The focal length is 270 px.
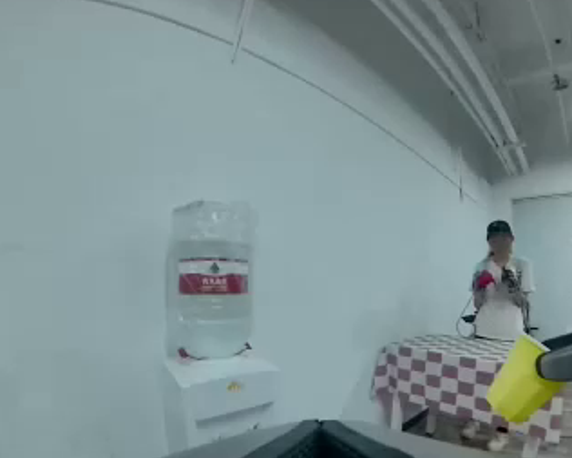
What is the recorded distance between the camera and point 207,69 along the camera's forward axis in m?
1.045

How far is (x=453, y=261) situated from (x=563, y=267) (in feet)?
5.957

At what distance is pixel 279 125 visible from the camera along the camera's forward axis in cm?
121.6

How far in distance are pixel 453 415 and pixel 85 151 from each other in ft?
5.799

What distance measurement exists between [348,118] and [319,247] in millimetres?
784

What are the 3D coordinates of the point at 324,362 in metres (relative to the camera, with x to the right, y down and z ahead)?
(0.175, 0.618, 1.153)

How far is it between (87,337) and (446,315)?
2.369 m

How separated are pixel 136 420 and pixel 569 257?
417.1 cm

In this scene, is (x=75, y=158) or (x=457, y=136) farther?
(x=457, y=136)

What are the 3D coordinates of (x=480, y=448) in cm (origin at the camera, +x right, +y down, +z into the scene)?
(121.3, 131.9, 109.4)

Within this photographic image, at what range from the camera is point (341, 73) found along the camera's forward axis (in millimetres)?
1544

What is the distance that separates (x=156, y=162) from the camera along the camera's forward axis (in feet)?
2.908

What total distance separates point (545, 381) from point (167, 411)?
92.4cm

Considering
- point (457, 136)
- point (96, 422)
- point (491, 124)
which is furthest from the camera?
point (457, 136)

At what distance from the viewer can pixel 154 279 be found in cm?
81.9

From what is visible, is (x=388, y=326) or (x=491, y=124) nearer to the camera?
(x=388, y=326)

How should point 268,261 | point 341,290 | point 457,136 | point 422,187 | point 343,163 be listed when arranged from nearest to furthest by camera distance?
point 268,261 → point 341,290 → point 343,163 → point 422,187 → point 457,136

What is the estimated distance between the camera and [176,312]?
0.693 meters

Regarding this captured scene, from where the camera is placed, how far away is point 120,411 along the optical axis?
660 mm

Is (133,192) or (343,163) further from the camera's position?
(343,163)

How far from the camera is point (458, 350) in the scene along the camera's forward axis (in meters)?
1.093

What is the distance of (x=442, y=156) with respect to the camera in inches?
89.86

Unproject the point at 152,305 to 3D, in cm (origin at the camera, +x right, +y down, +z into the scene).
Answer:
(-42.1, 22.3, 80.0)
